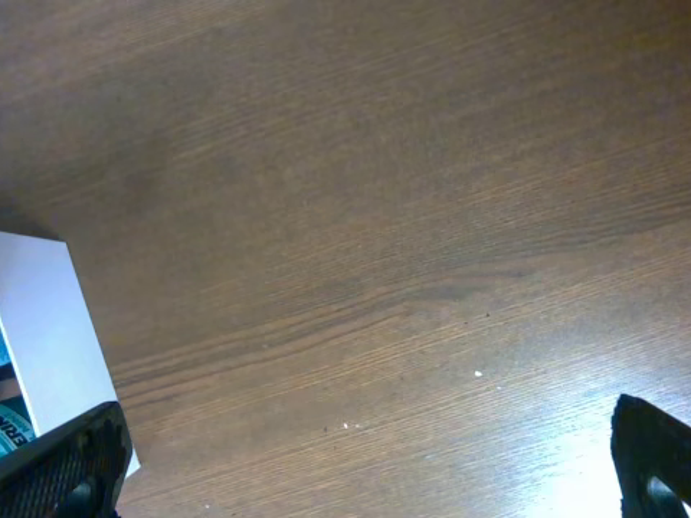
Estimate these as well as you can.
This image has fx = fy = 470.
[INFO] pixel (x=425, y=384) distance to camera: 0.355 m.
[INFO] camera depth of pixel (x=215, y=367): 0.365 m.
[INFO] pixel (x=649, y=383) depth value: 0.345 m.
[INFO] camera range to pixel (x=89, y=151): 0.385 m.
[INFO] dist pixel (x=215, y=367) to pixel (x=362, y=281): 0.132 m.
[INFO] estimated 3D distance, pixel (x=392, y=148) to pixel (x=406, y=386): 0.185 m.
